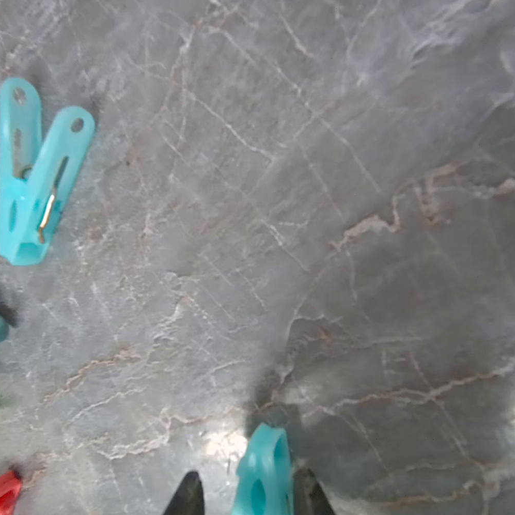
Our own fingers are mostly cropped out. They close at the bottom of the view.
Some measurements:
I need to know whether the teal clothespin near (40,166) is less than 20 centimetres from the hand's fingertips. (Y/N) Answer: Y
